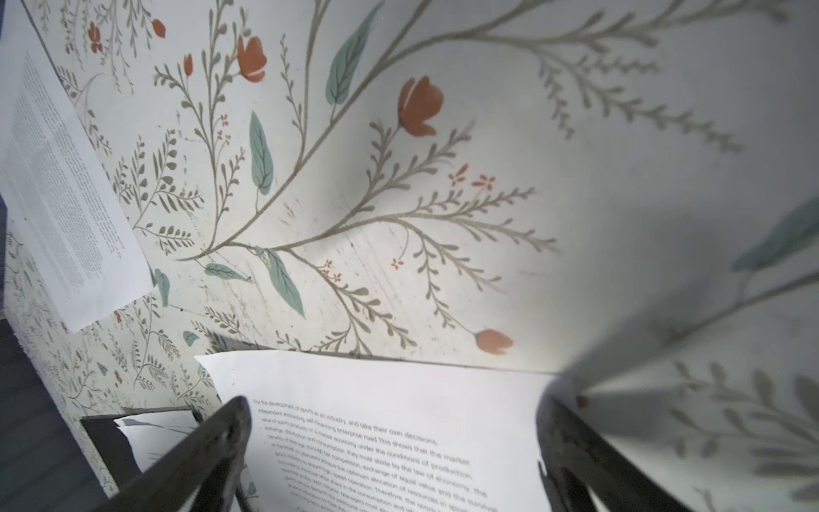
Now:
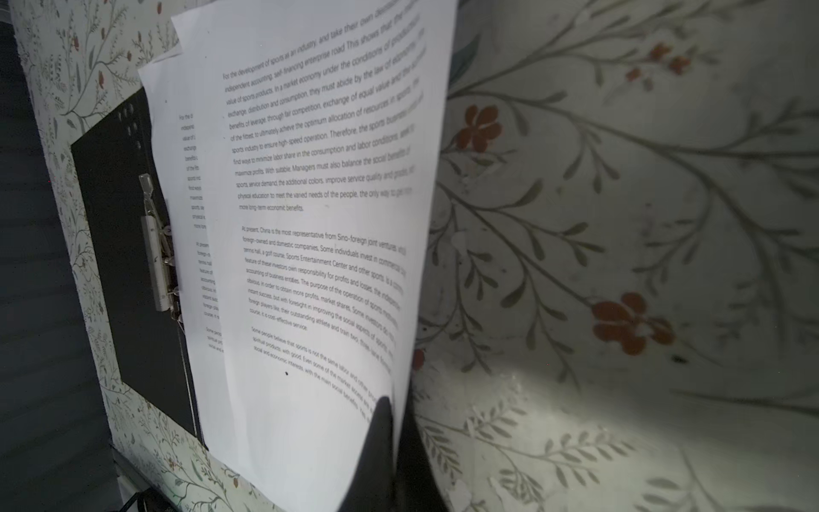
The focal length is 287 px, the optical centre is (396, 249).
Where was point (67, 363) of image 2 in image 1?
out of view
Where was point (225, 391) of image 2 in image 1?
out of view
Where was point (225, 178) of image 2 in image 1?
hidden
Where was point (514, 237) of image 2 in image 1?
out of view
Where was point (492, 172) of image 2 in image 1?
out of view
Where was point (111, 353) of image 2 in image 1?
out of view
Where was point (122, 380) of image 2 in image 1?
out of view
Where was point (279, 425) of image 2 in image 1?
out of view
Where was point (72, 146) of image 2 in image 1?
[80, 418]
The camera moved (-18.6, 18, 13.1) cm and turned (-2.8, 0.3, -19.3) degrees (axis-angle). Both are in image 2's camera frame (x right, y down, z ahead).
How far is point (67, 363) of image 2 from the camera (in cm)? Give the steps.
Same point in image 1: out of view, so can't triangulate
Depth ≈ 50.7 cm
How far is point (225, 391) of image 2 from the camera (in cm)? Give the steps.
Same point in image 1: out of view, so can't triangulate
Depth ≈ 23.0 cm
